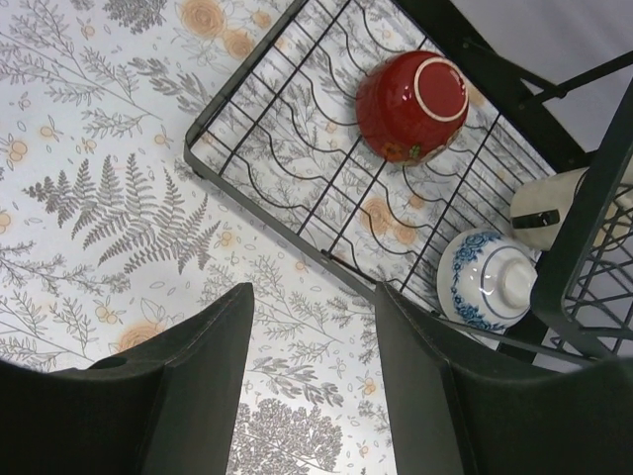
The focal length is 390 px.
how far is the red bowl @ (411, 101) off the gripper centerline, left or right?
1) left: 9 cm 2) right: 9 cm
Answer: 2
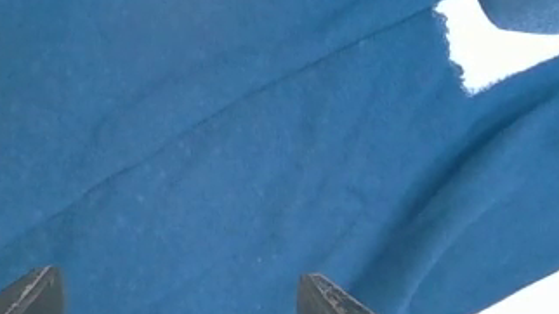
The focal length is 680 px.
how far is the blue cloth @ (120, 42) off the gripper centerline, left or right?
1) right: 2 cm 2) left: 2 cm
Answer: 2
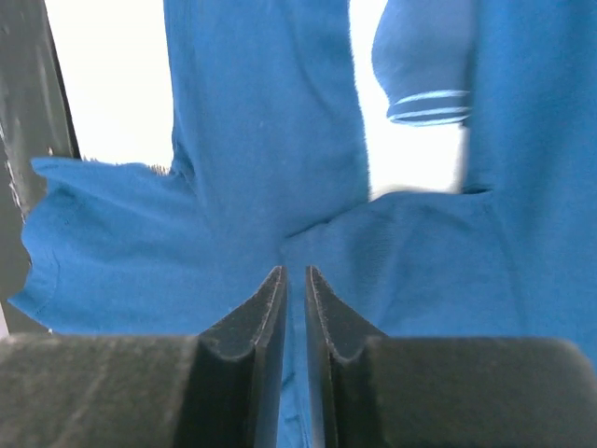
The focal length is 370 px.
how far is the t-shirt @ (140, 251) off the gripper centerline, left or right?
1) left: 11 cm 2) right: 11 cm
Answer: 1
